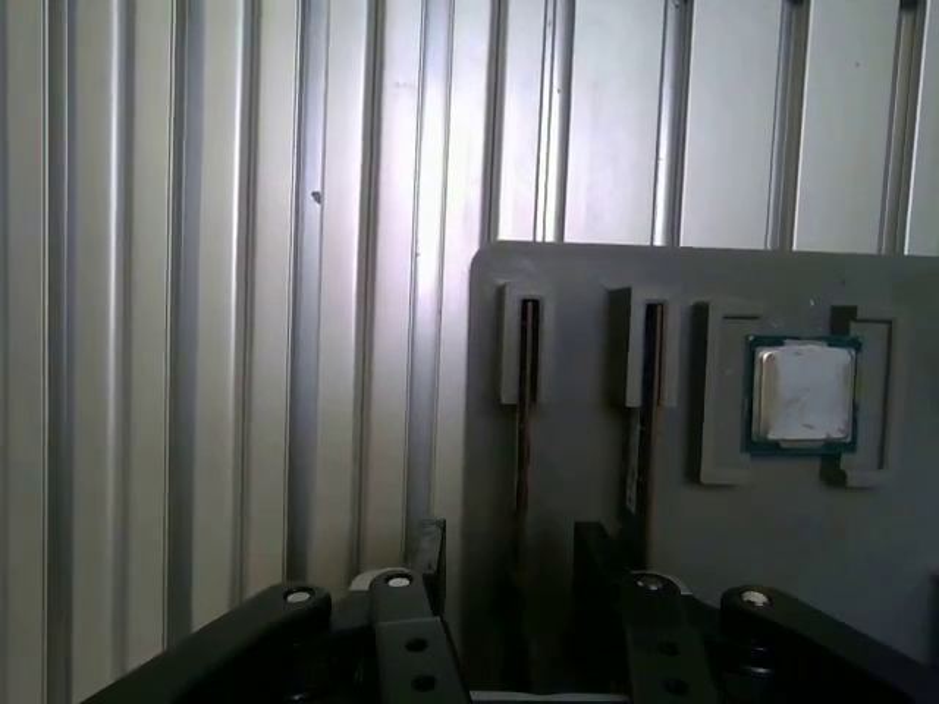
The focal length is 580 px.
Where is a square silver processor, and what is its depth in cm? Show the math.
Pixel: (803, 380)
Edge pixels: (802, 445), (805, 341)
Size in the image = sqrt((805 - 802)^2 + (445 - 341)^2) = 104 px
Physical size ≈ 3.2 cm
Depth = focal length * physical size / size in the image = 580 * 3.2 / 104 = 17.8 cm
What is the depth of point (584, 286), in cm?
18.3
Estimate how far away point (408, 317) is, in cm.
19.2
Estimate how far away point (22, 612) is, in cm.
19.4
